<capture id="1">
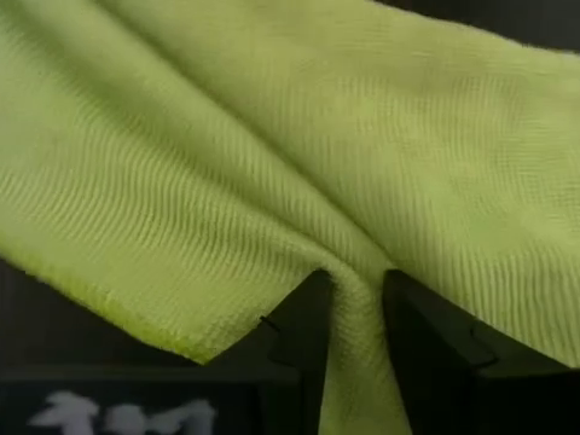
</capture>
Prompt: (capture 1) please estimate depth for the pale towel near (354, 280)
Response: Approx. 10.2 centimetres

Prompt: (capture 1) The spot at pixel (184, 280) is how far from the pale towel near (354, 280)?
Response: Approx. 4.6 centimetres

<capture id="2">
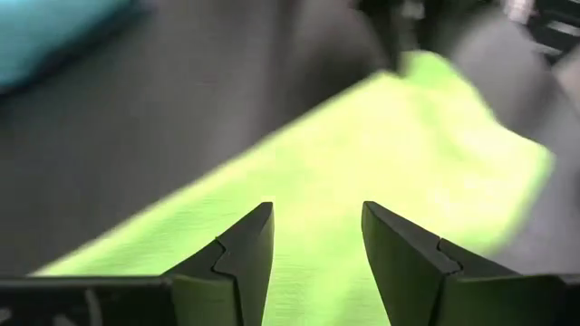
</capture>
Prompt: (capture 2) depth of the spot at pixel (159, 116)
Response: Approx. 20.6 centimetres

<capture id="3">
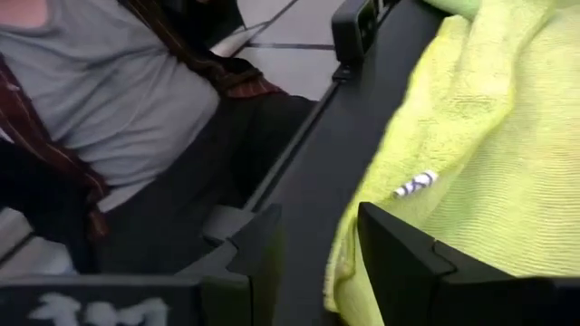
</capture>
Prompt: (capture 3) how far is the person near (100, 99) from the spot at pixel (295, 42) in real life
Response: Approx. 182.6 centimetres

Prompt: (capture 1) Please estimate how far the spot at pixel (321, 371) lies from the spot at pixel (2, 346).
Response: Approx. 8.6 centimetres

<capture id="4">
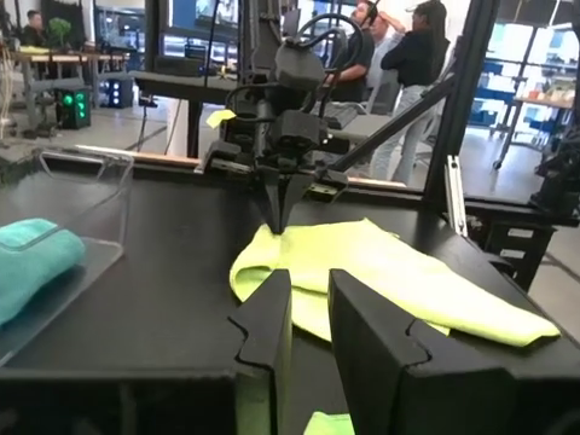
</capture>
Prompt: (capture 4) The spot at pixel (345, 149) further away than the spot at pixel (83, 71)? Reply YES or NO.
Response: NO

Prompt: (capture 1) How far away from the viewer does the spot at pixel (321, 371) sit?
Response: Approx. 7.8 centimetres

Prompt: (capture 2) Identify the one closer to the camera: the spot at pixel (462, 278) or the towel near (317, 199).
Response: The spot at pixel (462, 278)

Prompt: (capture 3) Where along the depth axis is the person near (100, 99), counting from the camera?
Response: Approx. 52.8 centimetres

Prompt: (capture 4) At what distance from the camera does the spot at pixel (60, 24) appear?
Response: Approx. 406.4 centimetres

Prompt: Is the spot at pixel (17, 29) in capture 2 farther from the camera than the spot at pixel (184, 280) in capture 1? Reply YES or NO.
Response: YES

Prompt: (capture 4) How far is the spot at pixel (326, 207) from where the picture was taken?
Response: Approx. 66.1 centimetres

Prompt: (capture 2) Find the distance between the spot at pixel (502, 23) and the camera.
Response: Approx. 45.1 centimetres

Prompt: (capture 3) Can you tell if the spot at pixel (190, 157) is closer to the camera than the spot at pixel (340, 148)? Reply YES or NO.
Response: NO

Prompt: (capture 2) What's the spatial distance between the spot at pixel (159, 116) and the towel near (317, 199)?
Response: Approx. 12.5 centimetres

